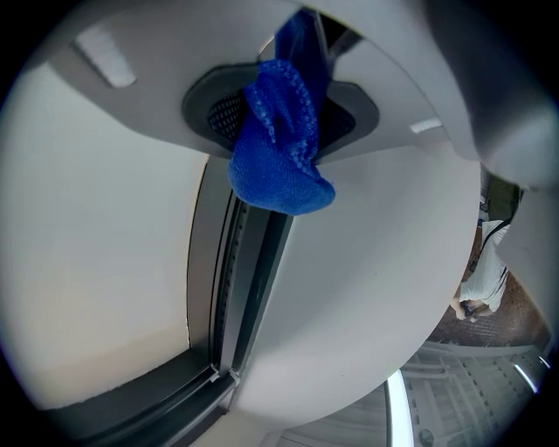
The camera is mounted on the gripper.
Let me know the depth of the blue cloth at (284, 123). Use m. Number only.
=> 0.070
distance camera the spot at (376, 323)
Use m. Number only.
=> 0.144
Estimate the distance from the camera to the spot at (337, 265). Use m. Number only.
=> 0.169
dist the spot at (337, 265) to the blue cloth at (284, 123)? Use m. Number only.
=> 0.172
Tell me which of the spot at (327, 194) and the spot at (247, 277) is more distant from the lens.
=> spot at (247, 277)
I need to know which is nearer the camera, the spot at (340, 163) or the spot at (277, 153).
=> spot at (277, 153)
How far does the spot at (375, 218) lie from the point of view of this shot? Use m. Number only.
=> 0.149
